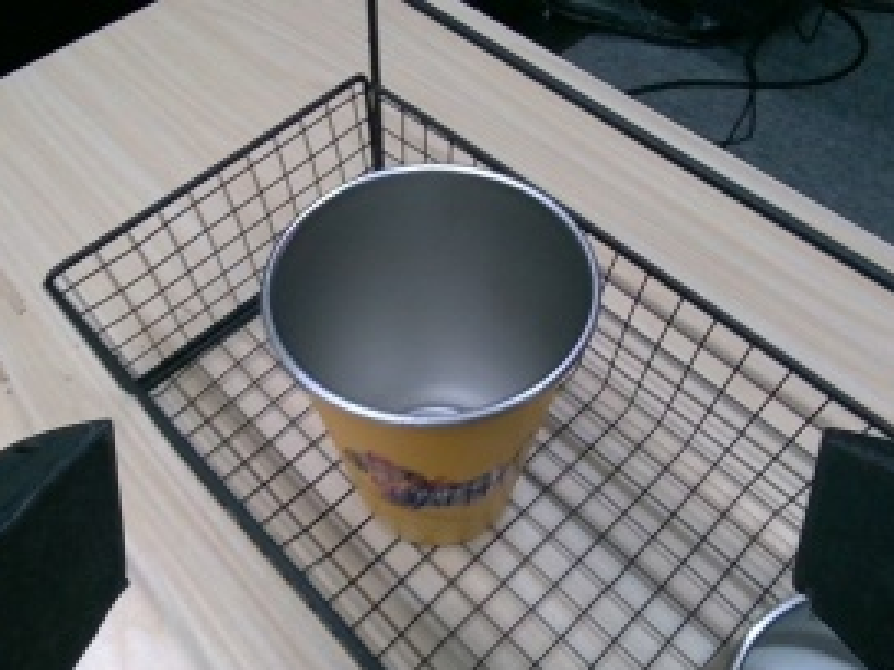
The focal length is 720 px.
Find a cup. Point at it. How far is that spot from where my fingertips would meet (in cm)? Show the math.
Where the fingertips would meet: pixel (443, 435), depth: about 11.2 cm
Cup: pixel (432, 280), depth: about 23.6 cm
Ahead = object depth - fingertip depth = 23.6 - 11.2 = 12.4 cm
Right of the fingertips: about 0.6 cm
Down from the fingertips: about -4.4 cm
Distance = sqrt(ahead^2 + right^2 + down^2) = sqrt(12.4^2 + 0.6^2 + (-4.4)^2) = 13.2 cm
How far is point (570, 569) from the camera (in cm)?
25.2
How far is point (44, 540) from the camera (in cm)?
7.1
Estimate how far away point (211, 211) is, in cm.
35.4
